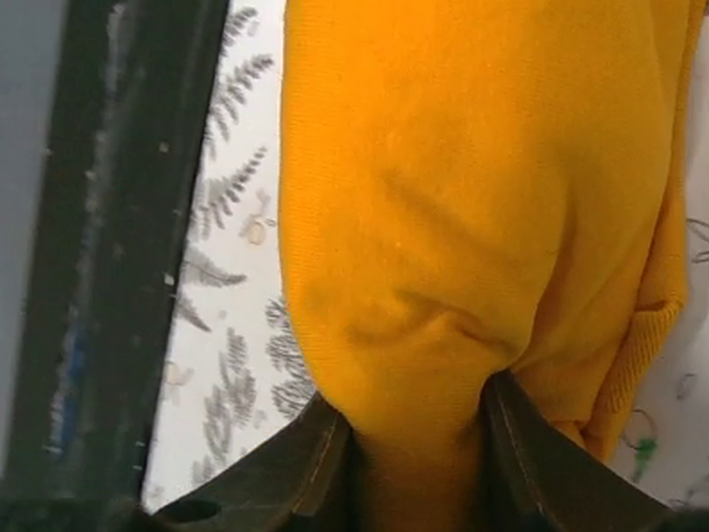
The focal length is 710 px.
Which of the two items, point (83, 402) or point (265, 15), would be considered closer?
point (265, 15)

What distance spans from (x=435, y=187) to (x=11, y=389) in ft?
1.144

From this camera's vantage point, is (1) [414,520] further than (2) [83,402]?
No

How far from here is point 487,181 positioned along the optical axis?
10.1 cm

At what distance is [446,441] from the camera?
10.8 centimetres

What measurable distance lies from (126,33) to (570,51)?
0.244 meters

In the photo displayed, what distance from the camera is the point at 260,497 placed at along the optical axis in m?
0.080

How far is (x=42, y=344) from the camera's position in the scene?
35.7 cm

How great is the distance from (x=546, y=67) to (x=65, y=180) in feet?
0.948

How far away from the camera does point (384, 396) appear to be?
4.15 inches

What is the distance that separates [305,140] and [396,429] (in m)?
0.046

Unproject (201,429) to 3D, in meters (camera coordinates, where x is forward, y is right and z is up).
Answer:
(0.261, -0.055, -0.059)

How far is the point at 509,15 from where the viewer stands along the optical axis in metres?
0.099

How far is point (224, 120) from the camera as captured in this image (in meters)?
0.252

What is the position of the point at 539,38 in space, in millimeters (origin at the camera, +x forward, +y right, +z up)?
(99, 27, 33)

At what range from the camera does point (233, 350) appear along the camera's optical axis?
0.812ft

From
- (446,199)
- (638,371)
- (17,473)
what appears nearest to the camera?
(446,199)

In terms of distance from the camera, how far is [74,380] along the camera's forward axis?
0.333 meters

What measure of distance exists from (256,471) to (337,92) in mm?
55

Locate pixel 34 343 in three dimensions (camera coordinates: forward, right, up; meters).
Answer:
(0.364, -0.157, -0.038)

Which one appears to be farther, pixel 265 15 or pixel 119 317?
pixel 119 317

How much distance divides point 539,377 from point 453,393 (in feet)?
0.098

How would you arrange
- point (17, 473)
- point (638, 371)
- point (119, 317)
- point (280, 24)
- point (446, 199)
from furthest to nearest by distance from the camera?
point (17, 473) > point (119, 317) > point (280, 24) > point (638, 371) > point (446, 199)
